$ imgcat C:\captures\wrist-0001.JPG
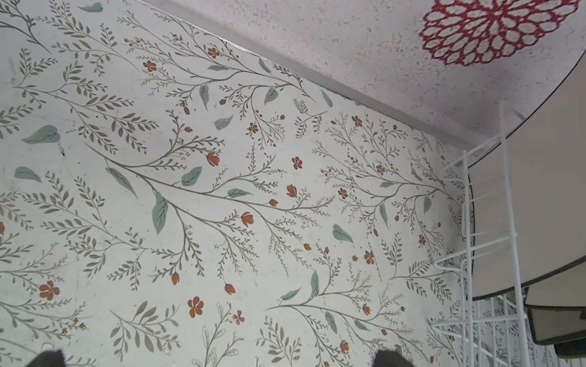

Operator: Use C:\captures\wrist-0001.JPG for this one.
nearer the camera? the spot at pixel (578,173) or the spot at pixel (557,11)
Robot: the spot at pixel (578,173)
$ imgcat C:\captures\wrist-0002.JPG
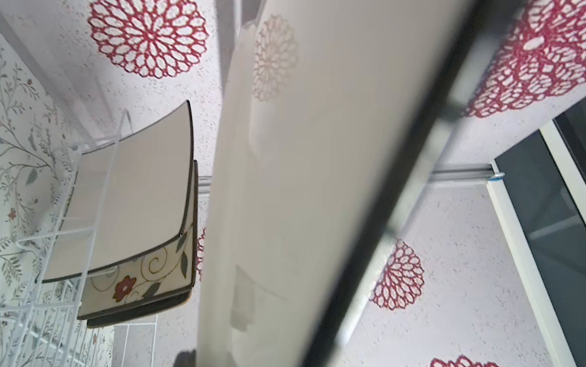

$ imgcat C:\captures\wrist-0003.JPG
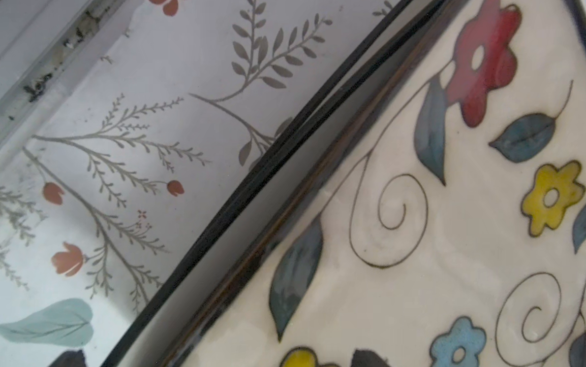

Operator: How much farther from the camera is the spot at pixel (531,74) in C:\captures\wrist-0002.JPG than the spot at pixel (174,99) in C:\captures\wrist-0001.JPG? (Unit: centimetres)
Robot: 30.2 cm
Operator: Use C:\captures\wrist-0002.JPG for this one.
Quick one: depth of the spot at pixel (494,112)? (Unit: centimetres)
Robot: 76.3 cm
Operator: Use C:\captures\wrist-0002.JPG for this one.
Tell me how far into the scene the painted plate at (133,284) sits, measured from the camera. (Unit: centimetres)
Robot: 44.0 cm
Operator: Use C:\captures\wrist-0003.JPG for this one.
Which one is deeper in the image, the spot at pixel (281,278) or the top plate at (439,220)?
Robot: the top plate at (439,220)
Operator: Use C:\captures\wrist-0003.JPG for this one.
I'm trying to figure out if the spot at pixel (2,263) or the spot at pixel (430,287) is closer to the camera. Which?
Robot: the spot at pixel (2,263)
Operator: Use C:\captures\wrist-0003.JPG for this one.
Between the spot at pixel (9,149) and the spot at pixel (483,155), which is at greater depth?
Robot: the spot at pixel (483,155)
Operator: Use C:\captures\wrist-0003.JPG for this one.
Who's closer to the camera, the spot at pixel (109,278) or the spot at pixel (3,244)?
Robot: the spot at pixel (3,244)
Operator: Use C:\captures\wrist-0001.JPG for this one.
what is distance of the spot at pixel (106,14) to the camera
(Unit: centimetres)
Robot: 35.2 cm
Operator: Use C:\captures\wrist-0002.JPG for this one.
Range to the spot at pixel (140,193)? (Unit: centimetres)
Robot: 38.3 cm
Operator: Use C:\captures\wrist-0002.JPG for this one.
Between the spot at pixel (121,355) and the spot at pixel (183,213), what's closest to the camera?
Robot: the spot at pixel (183,213)
